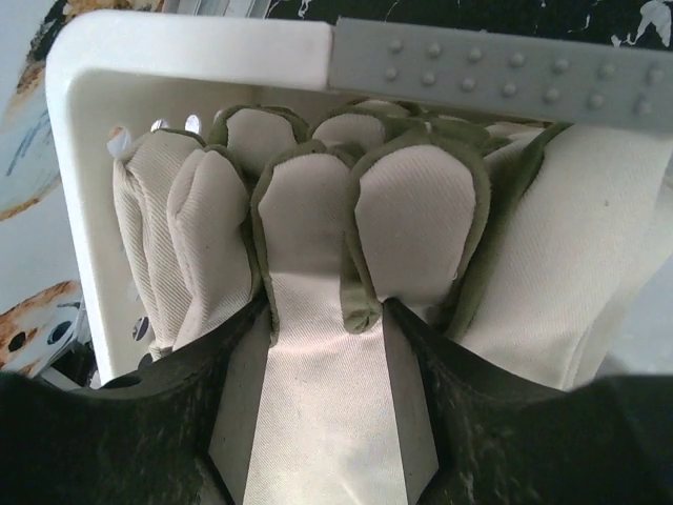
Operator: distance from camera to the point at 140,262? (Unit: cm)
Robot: Around 11.8 cm.
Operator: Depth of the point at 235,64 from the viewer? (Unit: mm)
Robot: Around 79 mm.
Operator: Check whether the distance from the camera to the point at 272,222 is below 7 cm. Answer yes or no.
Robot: No.
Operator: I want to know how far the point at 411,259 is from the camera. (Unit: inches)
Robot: Around 4.3 in.
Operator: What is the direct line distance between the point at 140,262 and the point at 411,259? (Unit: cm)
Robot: Around 7.6 cm.
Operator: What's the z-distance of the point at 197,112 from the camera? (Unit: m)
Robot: Around 0.125 m.
